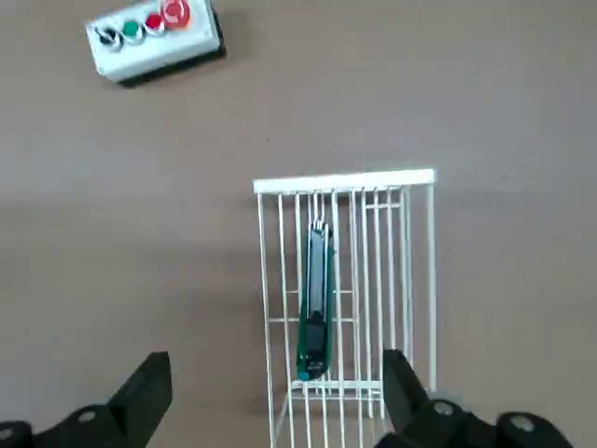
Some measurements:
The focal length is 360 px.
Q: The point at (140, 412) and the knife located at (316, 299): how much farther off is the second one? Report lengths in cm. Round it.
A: 27 centimeters
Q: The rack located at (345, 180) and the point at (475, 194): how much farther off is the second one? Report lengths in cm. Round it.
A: 16 centimeters
